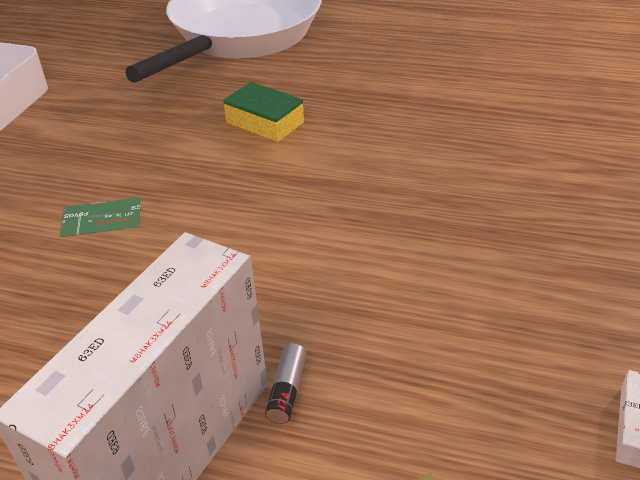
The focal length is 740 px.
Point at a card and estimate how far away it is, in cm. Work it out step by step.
Location: (100, 217)
Edge pixels: (62, 221), (139, 212)
Size in the image = √((139 - 62)² + (221 - 212)²) = 78 px
Physical size ≈ 8.4 cm
Depth = focal length · physical size / size in the image = 740 · 8.4 / 78 = 79.7 cm
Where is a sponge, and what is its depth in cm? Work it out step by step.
Location: (264, 111)
Edge pixels: (225, 98), (300, 124)
Size in the image = √((300 - 225)² + (124 - 98)²) = 79 px
Physical size ≈ 10.2 cm
Depth = focal length · physical size / size in the image = 740 · 10.2 / 79 = 95.5 cm
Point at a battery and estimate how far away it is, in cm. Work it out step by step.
Location: (286, 384)
Edge pixels: (275, 422), (297, 344)
Size in the image = √((297 - 275)² + (422 - 344)²) = 81 px
Physical size ≈ 7.2 cm
Depth = focal length · physical size / size in the image = 740 · 7.2 / 81 = 65.8 cm
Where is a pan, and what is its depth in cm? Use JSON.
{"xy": [230, 24], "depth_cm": 119.0}
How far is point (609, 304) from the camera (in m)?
0.702
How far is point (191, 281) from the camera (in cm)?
52.6
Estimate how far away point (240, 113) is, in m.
0.942
